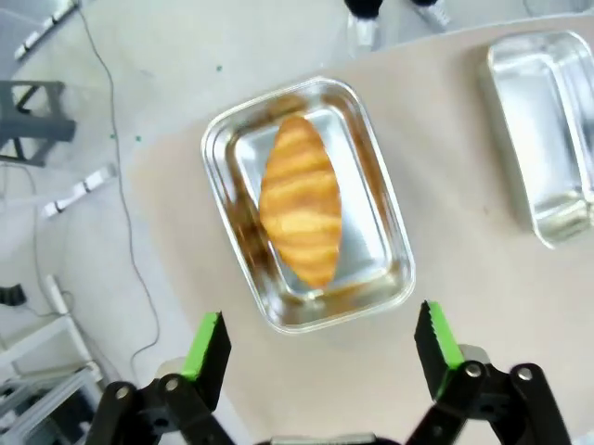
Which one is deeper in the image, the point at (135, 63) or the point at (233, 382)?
The point at (135, 63).

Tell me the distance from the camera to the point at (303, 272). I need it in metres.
0.277 m.

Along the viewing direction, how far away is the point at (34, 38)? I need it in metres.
1.172 m.

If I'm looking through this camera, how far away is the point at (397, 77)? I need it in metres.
0.270 m.

